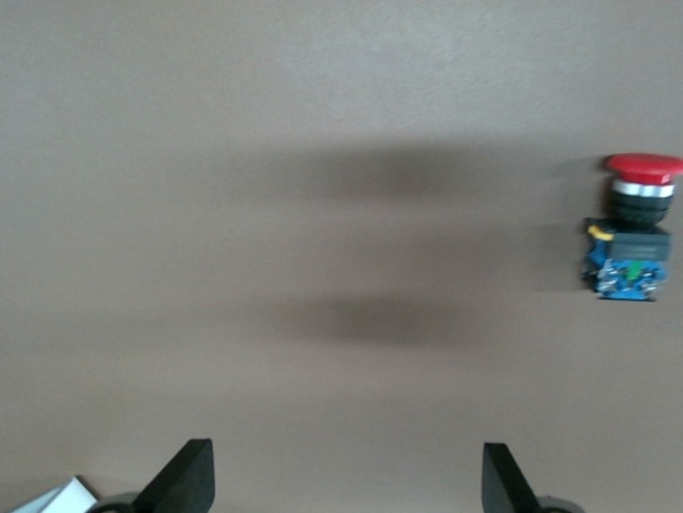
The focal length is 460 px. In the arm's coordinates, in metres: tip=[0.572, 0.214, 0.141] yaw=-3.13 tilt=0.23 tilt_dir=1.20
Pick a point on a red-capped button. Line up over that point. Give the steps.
Red-capped button: at (634, 226)
Going straight down, the gripper lands at: (383, 304)
Error right in the image: about 0.141 m
Error up in the image: about 0.058 m
Image right, in the arm's axes = (cos(yaw), sin(yaw)) = (cos(-3.13), sin(-3.13)) = (-1.000, -0.012)
Image up, in the arm's axes = (-sin(yaw), cos(yaw)) = (0.012, -1.000)
Move = error right * image right + error up * image up = 0.141 * (-1.000, -0.012) + 0.058 * (0.012, -1.000) = (-0.140, -0.060) m
Target = tip + move = (0.572, 0.214) + (-0.140, -0.060) = (0.432, 0.154) m
Distance to move = sqrt((-0.140)^2 + (-0.060)^2) = 0.152 m
Lined up before moving (within 0.02 m)? 0.152 >= 0.02, so no
